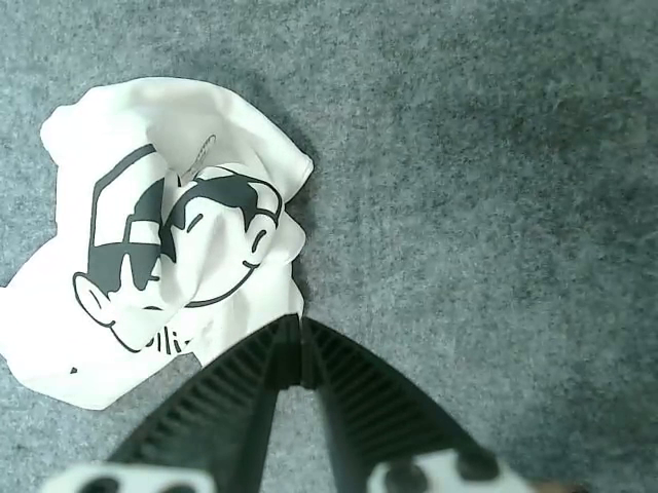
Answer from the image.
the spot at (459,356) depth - 25cm.
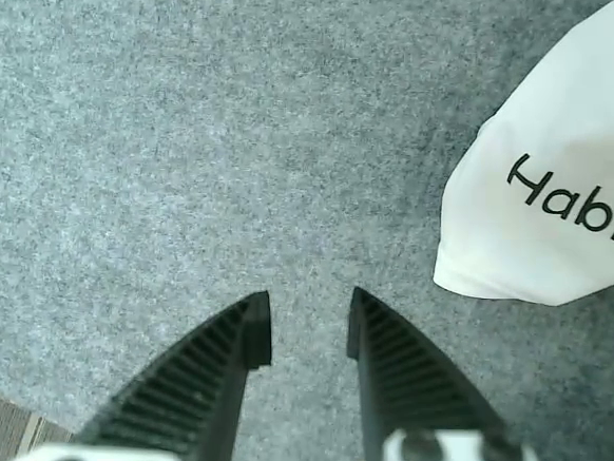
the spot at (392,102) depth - 25cm.
